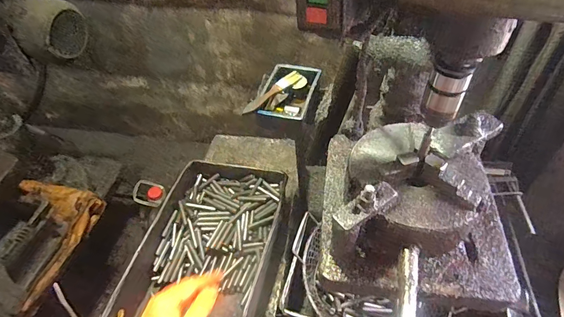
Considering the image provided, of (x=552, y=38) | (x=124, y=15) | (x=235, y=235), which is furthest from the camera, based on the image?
(x=124, y=15)

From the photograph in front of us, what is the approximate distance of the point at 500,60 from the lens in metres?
1.188

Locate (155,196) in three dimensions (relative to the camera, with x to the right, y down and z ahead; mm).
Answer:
(-464, 139, 1361)

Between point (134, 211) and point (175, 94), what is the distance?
0.614 metres

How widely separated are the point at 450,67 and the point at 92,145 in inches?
86.30

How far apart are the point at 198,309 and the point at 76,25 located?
3.313ft

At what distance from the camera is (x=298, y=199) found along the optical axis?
1.018m

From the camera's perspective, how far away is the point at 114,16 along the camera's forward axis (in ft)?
5.081

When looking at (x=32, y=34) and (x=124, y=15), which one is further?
(x=124, y=15)

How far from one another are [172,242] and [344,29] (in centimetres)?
70.8

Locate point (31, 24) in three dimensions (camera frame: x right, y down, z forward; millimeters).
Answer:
(-747, -405, 1092)

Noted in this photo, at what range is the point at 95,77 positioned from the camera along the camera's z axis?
1.875 meters

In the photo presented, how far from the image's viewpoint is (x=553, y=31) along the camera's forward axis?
1.029 m

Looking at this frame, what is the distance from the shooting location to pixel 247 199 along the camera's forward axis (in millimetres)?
945

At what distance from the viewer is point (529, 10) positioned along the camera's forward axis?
0.229 metres

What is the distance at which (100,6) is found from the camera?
5.032 ft

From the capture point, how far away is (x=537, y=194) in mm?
1181

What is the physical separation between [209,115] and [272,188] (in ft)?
3.433

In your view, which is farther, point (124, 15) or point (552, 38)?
point (124, 15)

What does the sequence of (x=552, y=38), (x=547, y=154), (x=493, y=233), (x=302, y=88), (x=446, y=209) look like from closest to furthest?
(x=446, y=209) < (x=493, y=233) < (x=302, y=88) < (x=552, y=38) < (x=547, y=154)

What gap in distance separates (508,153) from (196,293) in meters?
1.293

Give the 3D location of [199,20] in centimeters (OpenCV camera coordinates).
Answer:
(-33.5, -56.8, 145.2)

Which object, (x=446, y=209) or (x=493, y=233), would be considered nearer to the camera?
(x=446, y=209)
